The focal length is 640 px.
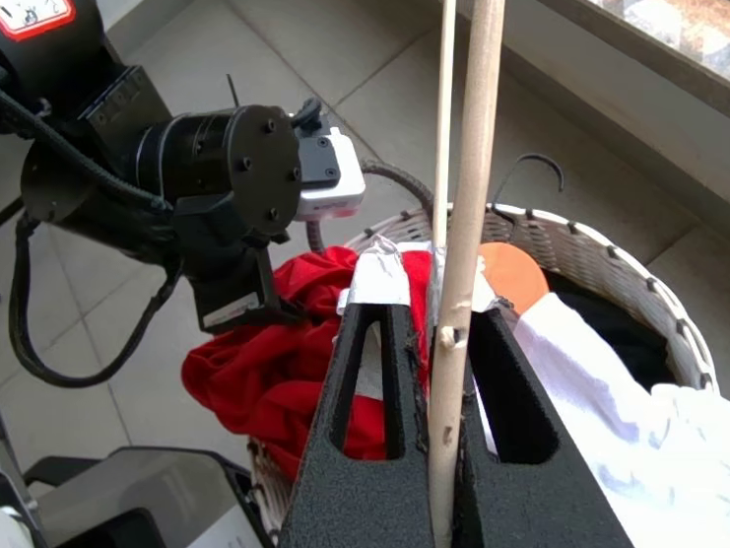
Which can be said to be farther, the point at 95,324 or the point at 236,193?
the point at 95,324

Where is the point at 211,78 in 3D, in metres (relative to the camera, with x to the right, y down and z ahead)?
(-0.326, -0.417, 1.369)

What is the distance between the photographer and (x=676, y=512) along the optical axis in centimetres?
37.0

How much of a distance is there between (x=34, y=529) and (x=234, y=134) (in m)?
0.534

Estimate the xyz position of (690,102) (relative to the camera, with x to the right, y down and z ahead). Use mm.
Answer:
(335, -176, 658)

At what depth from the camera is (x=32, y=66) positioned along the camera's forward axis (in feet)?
0.845

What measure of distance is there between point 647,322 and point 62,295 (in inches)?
43.42

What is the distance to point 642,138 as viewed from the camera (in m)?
0.809

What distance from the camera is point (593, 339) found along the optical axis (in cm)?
46.4

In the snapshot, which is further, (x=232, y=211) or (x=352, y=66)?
(x=352, y=66)

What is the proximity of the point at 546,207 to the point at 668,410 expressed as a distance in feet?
1.821

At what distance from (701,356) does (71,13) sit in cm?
41.7

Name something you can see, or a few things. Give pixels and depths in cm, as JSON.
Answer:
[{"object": "laundry basket", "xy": [616, 272], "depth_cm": 49.8}]

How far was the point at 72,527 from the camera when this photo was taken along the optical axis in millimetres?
684

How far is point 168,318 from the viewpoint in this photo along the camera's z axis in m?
1.116

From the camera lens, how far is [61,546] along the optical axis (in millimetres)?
671

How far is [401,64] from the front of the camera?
115.8cm

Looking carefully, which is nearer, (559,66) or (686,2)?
(686,2)
